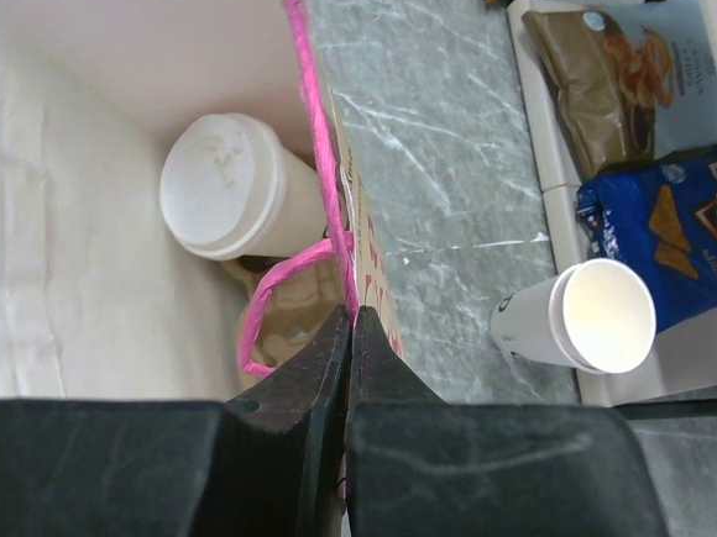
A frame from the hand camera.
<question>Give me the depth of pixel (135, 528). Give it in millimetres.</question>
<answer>approximately 30 millimetres</answer>
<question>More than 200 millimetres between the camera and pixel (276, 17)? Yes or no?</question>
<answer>yes</answer>
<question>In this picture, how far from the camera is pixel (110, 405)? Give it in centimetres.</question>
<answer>approximately 3.4 centimetres</answer>
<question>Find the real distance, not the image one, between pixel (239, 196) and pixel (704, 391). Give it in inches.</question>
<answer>approximately 21.1 inches</answer>
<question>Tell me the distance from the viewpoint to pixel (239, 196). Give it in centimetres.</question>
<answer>approximately 26.8 centimetres</answer>
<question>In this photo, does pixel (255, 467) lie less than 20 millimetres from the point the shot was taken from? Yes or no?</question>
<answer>no</answer>
